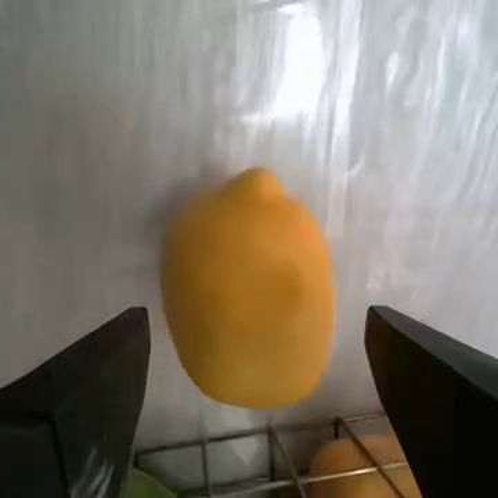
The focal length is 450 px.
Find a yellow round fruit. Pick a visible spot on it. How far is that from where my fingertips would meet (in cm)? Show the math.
Where the fingertips would meet: at (259, 328), depth ≈ 10.9 cm
Yellow round fruit: at (248, 269), depth ≈ 12.7 cm
Ahead = object depth − fingertip depth = 12.7 − 10.9 = 1.8 cm
Right of the fingertips ≈ -0.1 cm
Down from the fingertips ≈ -1.4 cm
Straight-line distance = √(ahead² + right² + down²) = √(1.8² + (-0.1)² + (-1.4)²) = 2.3 cm
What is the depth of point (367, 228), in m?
0.17
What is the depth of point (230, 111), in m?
0.15
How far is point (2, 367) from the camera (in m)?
0.17
